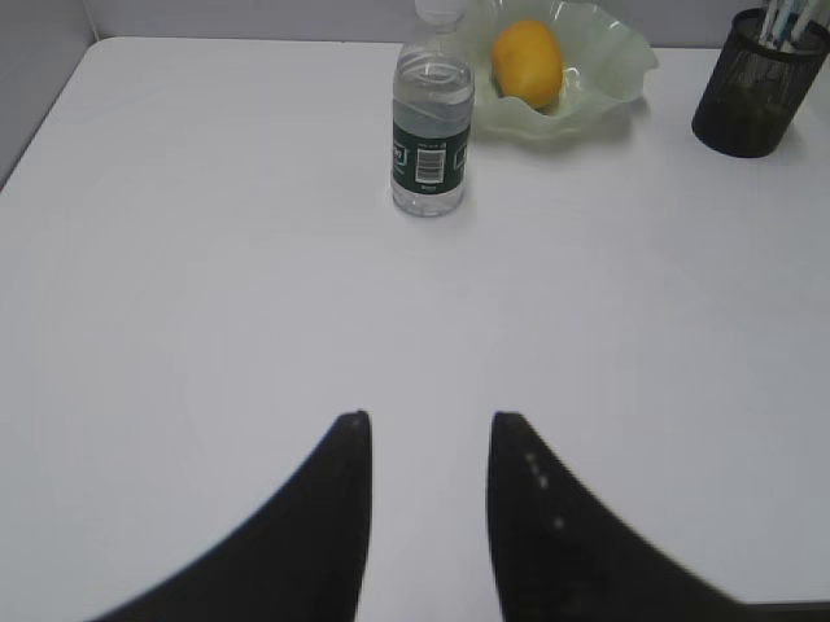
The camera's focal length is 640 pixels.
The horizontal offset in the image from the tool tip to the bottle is 8 mm to the right.
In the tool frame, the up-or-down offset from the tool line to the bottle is 42 mm up.
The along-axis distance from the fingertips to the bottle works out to 352 mm.
